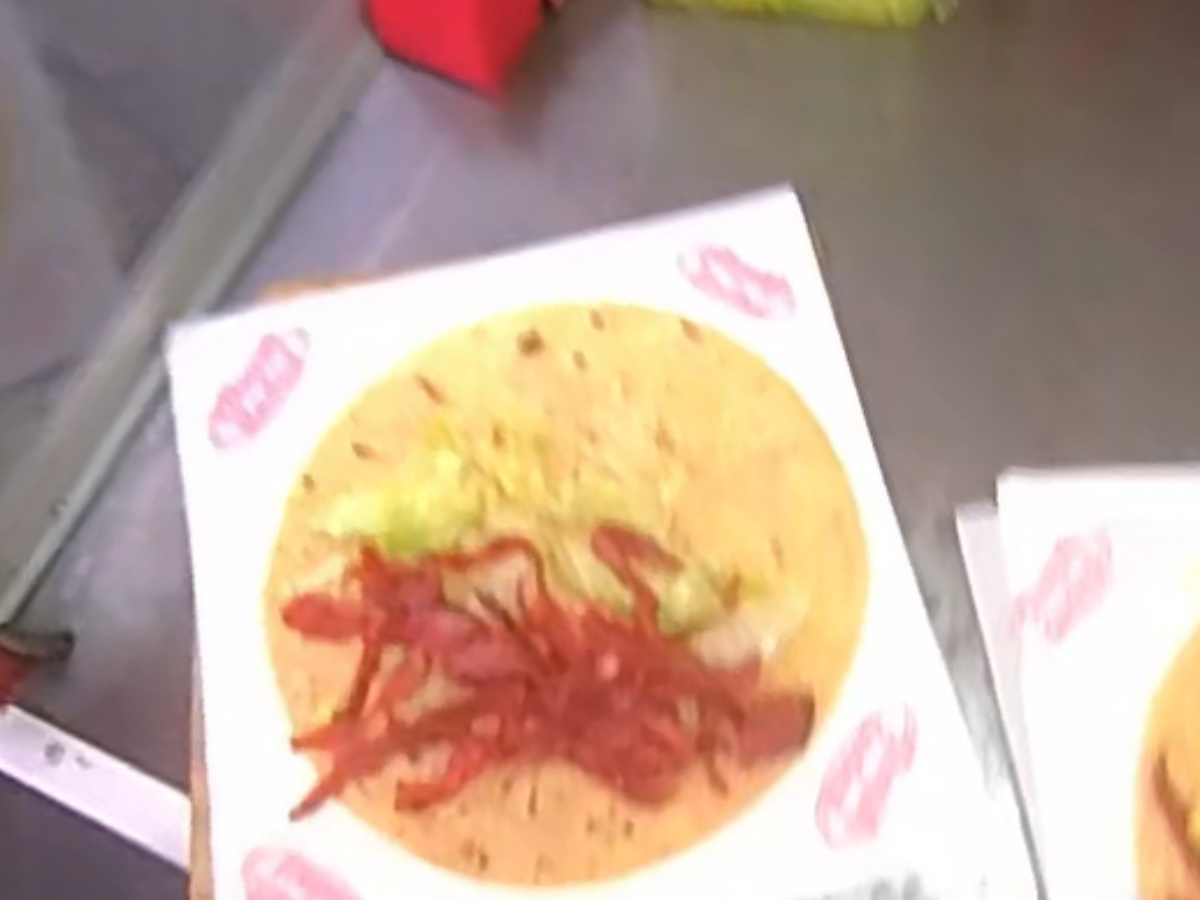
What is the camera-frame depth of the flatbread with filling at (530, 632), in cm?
49.5
